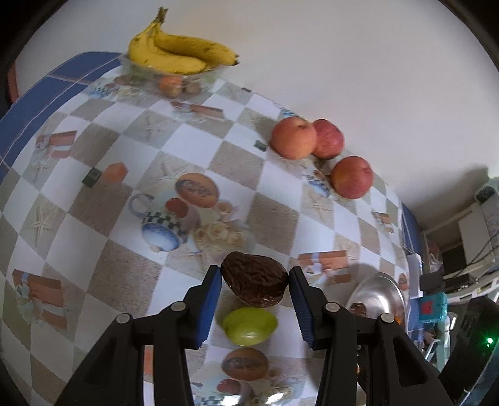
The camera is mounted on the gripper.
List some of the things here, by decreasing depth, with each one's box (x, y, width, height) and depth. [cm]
1. red apple: [313, 119, 31, 40], 30.1 cm
2. red apple: [330, 156, 44, 43], 28.3 cm
3. metal bowl: [346, 272, 59, 57], 26.8 cm
4. red apple: [270, 117, 47, 43], 25.6 cm
5. clear plastic bowl: [120, 54, 109, 44], 22.7 cm

